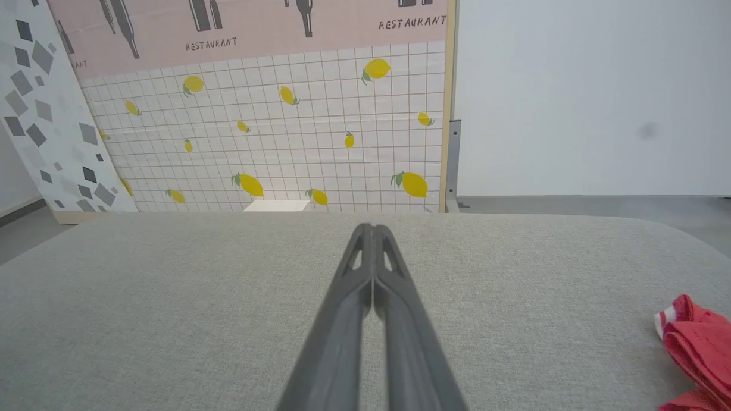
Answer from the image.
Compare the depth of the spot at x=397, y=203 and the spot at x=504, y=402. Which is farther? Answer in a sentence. I think the spot at x=397, y=203.
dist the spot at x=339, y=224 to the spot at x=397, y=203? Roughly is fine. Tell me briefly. Close to 57 cm.
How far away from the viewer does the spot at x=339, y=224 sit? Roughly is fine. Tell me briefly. Estimated at 45 cm.
